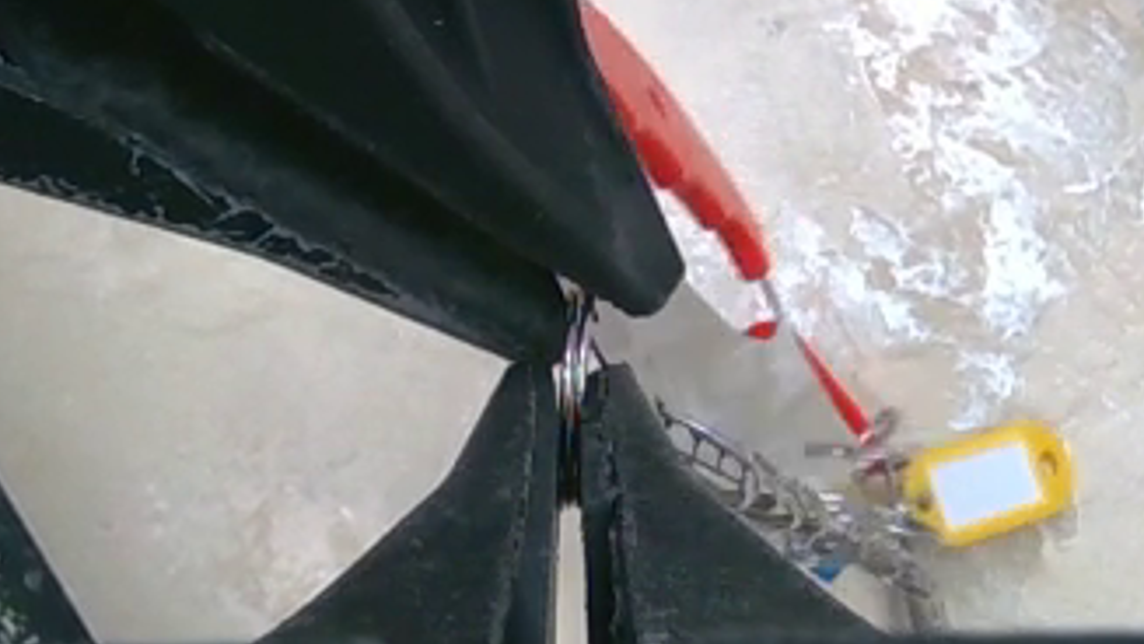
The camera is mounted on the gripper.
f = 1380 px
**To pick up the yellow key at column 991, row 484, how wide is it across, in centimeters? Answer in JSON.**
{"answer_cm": 2.3}

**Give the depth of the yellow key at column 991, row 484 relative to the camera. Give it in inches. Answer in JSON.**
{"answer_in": 12.4}

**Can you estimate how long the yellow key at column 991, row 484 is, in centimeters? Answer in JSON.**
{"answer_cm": 3.9}

